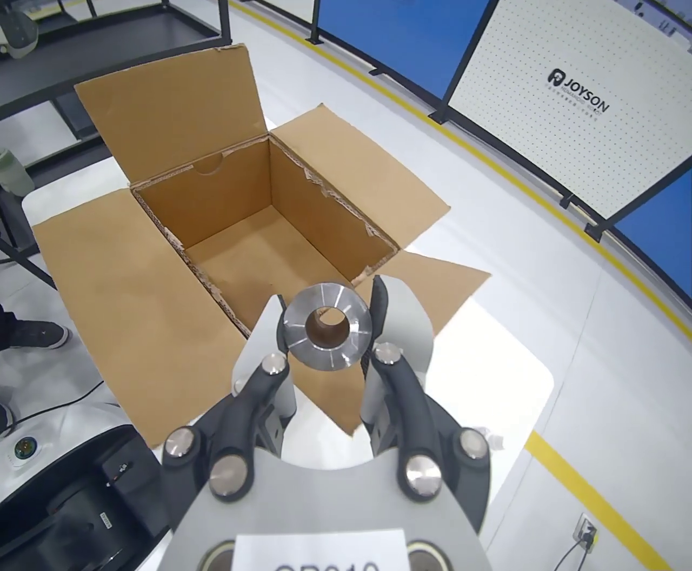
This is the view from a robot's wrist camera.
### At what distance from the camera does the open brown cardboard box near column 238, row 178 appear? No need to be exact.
45 centimetres

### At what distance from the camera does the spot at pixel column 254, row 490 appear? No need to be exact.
6 centimetres

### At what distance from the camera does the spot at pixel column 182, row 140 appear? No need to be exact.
36 centimetres

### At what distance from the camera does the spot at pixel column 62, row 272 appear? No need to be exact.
26 centimetres

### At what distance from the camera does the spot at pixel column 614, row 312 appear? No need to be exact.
156 centimetres

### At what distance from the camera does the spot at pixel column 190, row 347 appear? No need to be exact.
25 centimetres

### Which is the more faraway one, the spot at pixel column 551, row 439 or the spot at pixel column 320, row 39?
the spot at pixel column 320, row 39

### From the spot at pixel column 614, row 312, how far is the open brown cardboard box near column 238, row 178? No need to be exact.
227 centimetres

